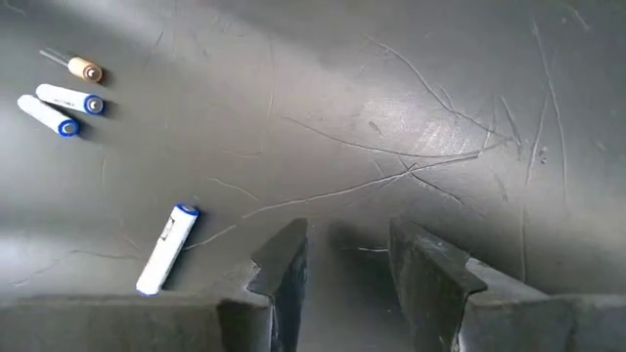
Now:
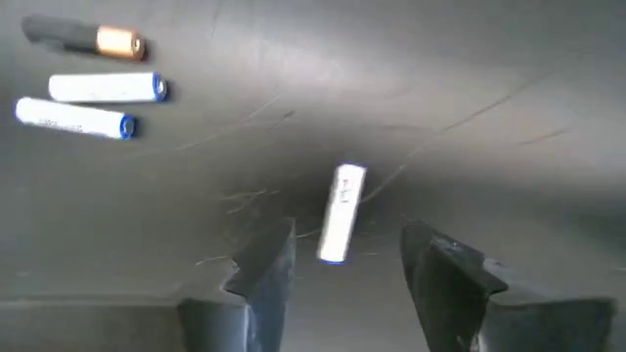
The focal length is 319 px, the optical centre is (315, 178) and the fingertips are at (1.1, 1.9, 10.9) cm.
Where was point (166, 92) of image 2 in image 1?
[102, 109]
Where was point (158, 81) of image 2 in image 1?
[91, 100]
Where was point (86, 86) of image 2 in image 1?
[54, 94]
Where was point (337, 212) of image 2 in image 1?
[158, 249]
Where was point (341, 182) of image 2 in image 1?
[170, 221]
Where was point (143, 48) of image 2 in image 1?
[100, 75]
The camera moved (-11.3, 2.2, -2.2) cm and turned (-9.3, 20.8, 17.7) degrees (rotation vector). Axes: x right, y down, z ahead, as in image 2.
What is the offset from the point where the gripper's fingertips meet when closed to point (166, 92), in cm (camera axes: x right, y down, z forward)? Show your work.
Match in image 1: (102, 109)
Lens distortion: small
Without the rotation = (102, 109) rotated by (9.3, -20.8, -17.7) degrees = (-179, 136)
Parallax in x = -179 - 166 = -345 px
Pixels from centre = -179 - 315 = -494 px
Depth = (focal length * move right - pixels from centre * move ahead) / parallax = (319 * (-11.3) - (-494) * (-2.2)) / (-345) = (-3604.7 - 1086.8) / (-345) = -4691.5 / (-345) = 13.6 cm
Right of the camera = (x - centre x) * depth / focal length = (166 - 315) * 13.6 / 319 = -6.4 cm
Down from the camera = (y - centre y) * depth / focal length = (92 - 178) * 13.6 / 319 = -3.7 cm
From the fingertips = (right, down, depth) - fingertips = (-6.4, -3.7, 13.6) - (1.1, 1.9, 10.9) = (-7.5, -5.6, 2.7) cm
Between the fingers? no
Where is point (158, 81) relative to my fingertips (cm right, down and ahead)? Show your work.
Match in image 1: (91, 100)
Lens distortion: small
Without the rotation = (91, 100) rotated by (9.3, -20.8, -17.7) degrees = (-211, 127)
Parallax in x = -211 - 158 = -369 px
Pixels from centre = -211 - 315 = -526 px
Depth = (focal length * move right - pixels from centre * move ahead) / parallax = (319 * (-11.3) - (-526) * (-2.2)) / (-369) = (-3604.7 - 1157.2) / (-369) = -4761.9 / (-369) = 12.9 cm
Right of the camera = (x - centre x) * depth / focal length = (158 - 315) * 12.9 / 319 = -6.3 cm
Down from the camera = (y - centre y) * depth / focal length = (81 - 178) * 12.9 / 319 = -3.9 cm
From the fingertips = (right, down, depth) - fingertips = (-6.3, -3.9, 12.9) - (1.1, 1.9, 10.9) = (-7.4, -5.8, 2.0) cm
Between the fingers? no
